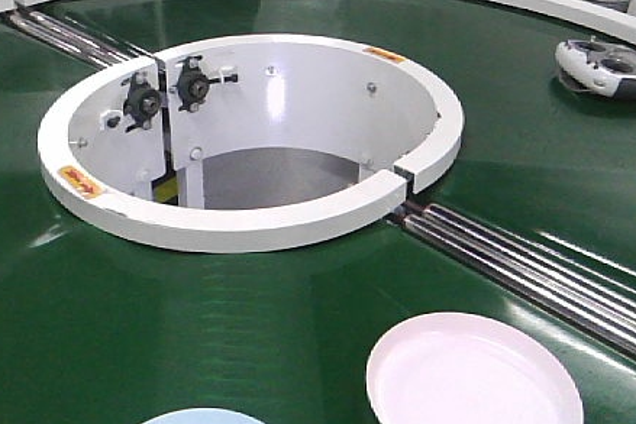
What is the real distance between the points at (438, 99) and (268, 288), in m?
0.482
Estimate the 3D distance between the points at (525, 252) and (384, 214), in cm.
17.3
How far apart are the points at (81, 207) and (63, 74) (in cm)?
47.7
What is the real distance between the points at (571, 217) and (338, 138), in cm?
54.4
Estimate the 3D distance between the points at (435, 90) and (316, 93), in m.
0.286
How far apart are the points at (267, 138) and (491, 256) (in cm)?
65.4
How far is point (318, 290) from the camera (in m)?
0.774
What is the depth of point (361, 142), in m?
1.349
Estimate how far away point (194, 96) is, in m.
1.296
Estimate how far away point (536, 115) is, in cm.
116.3
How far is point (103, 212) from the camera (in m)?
0.853
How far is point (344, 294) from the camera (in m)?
0.773
